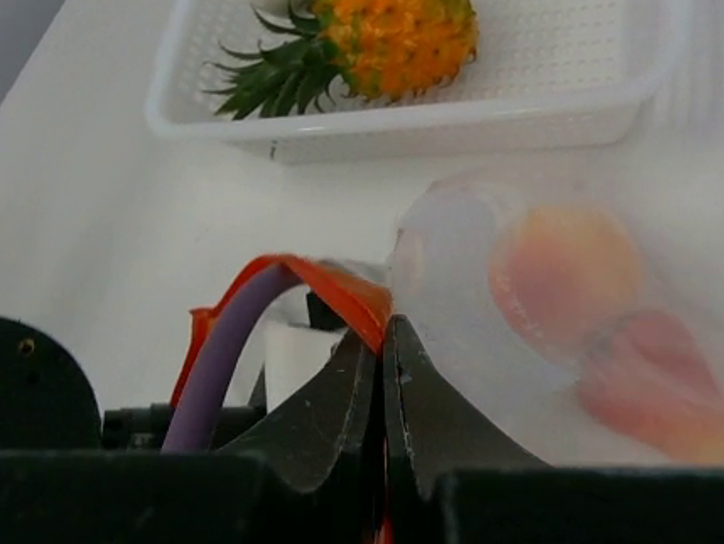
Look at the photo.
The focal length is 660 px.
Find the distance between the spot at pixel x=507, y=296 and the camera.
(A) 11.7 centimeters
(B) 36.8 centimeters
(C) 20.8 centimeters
(B)
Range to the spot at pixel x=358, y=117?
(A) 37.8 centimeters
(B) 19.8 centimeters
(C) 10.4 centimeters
(A)
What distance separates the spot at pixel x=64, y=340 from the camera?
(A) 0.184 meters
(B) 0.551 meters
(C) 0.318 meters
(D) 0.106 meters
(B)
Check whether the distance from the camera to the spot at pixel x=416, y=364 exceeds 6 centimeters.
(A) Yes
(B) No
(A)
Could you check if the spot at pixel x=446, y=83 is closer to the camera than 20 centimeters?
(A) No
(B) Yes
(A)
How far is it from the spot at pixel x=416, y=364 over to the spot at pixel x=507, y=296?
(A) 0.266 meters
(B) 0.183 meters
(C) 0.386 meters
(A)
